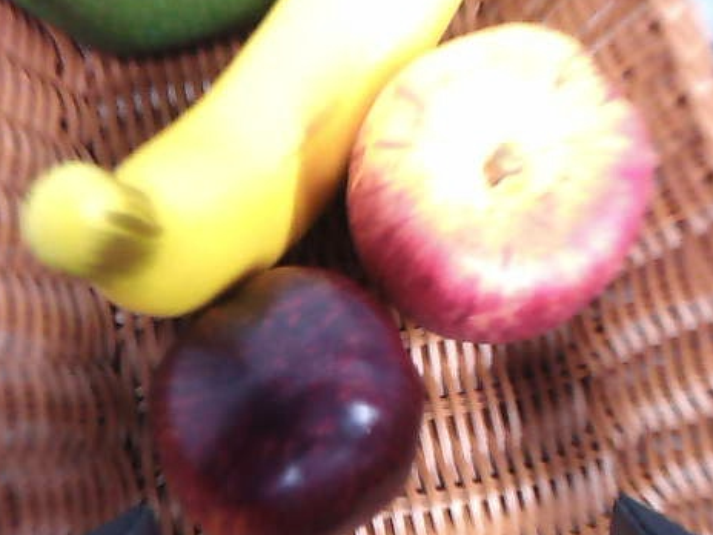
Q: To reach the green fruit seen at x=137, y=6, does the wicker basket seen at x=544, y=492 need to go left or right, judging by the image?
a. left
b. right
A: a
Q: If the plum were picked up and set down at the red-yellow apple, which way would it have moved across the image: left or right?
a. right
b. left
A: a
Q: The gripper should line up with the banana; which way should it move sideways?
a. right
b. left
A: b
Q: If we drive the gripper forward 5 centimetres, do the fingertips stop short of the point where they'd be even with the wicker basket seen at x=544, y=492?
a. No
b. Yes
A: b
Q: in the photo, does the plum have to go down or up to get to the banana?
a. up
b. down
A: a
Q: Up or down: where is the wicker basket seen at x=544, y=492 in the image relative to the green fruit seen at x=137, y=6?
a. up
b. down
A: b
